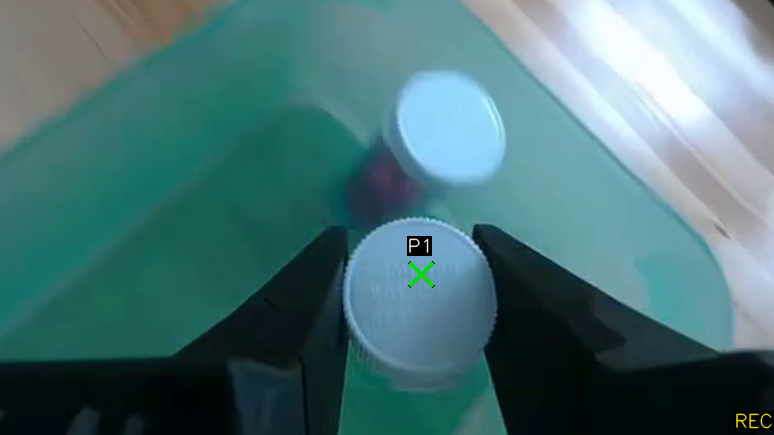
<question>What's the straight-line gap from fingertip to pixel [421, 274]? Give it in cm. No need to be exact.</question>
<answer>2</answer>
